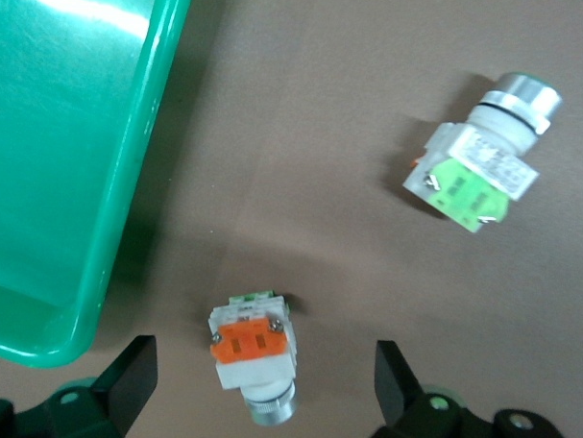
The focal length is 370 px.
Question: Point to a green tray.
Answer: (47, 131)

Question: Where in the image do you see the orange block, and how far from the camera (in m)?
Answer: (255, 355), 0.17 m

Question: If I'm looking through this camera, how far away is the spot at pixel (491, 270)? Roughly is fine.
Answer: About 0.19 m

